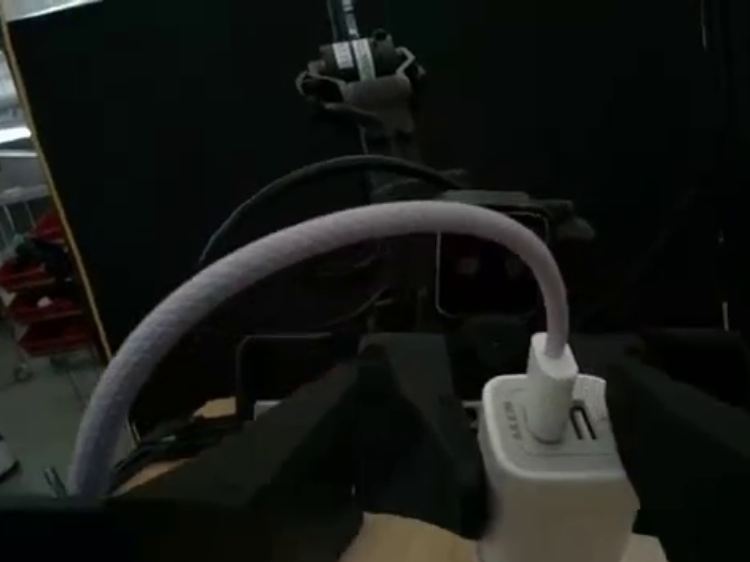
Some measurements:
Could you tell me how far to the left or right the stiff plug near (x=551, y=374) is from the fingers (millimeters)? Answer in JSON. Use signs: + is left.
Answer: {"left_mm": -14}
